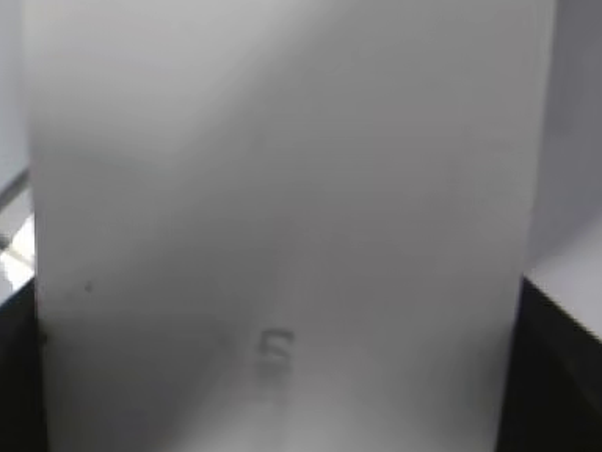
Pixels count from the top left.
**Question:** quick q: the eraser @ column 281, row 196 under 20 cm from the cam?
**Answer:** yes

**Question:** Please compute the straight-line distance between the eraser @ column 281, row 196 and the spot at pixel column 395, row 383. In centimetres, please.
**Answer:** about 2.8 cm

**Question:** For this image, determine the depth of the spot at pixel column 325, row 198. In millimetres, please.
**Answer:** about 93 mm

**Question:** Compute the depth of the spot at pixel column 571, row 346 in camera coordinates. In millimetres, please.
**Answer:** about 94 mm

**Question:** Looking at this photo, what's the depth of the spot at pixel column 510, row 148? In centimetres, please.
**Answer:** about 9.2 cm

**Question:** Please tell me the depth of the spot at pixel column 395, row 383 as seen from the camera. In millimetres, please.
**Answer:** about 100 mm

